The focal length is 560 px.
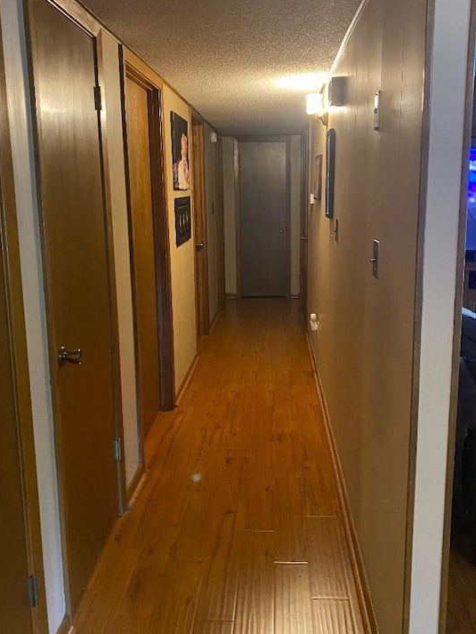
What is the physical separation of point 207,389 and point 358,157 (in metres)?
2.38

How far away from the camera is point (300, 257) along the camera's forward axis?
694 centimetres

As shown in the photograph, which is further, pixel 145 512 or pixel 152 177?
pixel 152 177

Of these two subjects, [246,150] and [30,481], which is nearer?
[30,481]

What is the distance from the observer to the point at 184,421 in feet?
11.8

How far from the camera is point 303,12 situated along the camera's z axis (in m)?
2.06

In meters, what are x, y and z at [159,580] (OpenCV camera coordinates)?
(-0.30, 1.00, 2.19)

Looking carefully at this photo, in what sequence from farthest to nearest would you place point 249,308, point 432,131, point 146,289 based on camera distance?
1. point 249,308
2. point 146,289
3. point 432,131

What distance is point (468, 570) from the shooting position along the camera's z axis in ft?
7.15

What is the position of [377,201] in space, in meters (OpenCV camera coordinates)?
(0.45, -0.37, 1.80)

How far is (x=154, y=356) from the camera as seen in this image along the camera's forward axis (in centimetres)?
355

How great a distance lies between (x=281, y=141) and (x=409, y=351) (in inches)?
237

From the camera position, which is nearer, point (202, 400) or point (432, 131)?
point (432, 131)

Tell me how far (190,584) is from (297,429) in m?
1.44

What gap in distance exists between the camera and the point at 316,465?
3.02 meters

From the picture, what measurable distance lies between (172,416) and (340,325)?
4.67 feet

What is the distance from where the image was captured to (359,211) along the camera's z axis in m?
2.17

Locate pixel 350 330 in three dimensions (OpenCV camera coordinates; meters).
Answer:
(0.49, 0.06, 2.44)

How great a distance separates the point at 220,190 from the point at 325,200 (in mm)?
3156

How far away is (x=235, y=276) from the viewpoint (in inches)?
292

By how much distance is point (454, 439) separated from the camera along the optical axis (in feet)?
4.51

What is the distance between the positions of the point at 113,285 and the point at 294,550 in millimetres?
1334

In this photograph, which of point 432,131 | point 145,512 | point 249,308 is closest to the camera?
point 432,131
